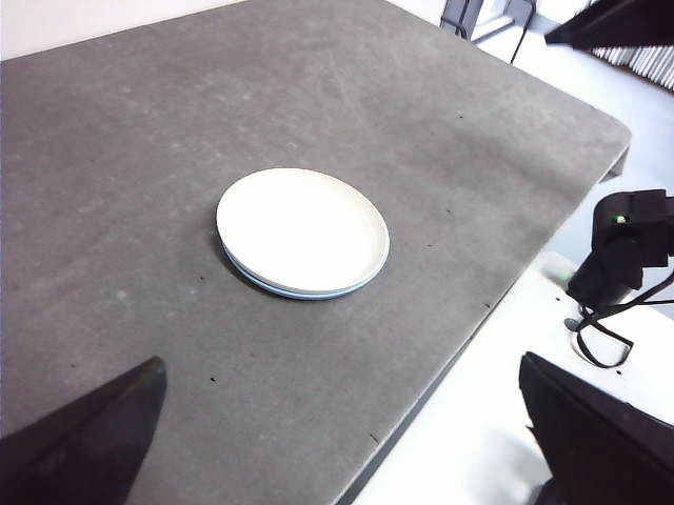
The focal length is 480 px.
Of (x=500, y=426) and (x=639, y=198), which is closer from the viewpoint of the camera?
(x=500, y=426)

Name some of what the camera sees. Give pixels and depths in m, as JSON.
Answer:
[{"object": "green light", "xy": [620, 220], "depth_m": 0.513}]

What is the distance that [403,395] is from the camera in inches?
18.56

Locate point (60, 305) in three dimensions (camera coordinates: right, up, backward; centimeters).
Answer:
(-28.0, -5.2, -47.3)

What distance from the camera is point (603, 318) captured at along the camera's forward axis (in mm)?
583

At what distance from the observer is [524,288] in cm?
59.7

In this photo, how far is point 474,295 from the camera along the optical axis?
0.575 metres

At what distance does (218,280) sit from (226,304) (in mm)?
34

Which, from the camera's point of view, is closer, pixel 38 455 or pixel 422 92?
pixel 38 455

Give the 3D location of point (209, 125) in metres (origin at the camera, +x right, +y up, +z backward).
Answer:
(-0.201, 0.188, -0.707)

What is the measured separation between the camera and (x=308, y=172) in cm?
63.1

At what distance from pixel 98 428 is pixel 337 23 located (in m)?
1.058

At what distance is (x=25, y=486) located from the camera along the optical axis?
0.249 ft

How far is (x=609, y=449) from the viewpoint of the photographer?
3.39 inches

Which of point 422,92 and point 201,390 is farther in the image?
point 422,92

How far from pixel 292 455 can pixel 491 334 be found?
0.852ft

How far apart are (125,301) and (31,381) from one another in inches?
4.19

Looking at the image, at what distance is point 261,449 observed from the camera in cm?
41.4
